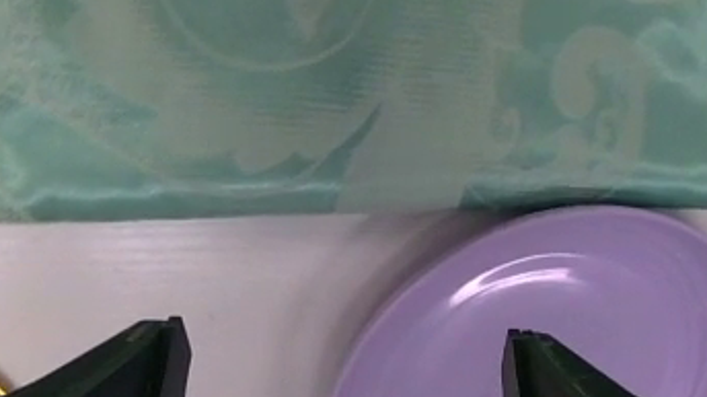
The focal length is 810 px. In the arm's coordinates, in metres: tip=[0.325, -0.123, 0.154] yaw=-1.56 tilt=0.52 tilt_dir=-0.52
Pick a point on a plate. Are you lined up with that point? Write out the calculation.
Plate: at (634, 289)
Spot straight below the gripper: (243, 139)
Offset right in the picture: about 0.160 m
Offset up in the picture: about -0.078 m
Picture right, in the arm's axes = (cos(yaw), sin(yaw)) = (cos(-1.56), sin(-1.56)) = (0.011, -1.000)
Picture up, in the arm's axes = (-sin(yaw), cos(yaw)) = (1.000, 0.011)
Move = offset right * picture right + offset up * picture up = 0.160 * (0.011, -1.000) + (-0.078) * (1.000, 0.011) = (-0.076, -0.161) m
Goal = tip + move = (0.325, -0.123) + (-0.076, -0.161) = (0.249, -0.284) m
Length of the move = sqrt((-0.076)^2 + (-0.161)^2) = 0.178 m
Lined up (within 0.02 m)? 0.178 >= 0.02, so no
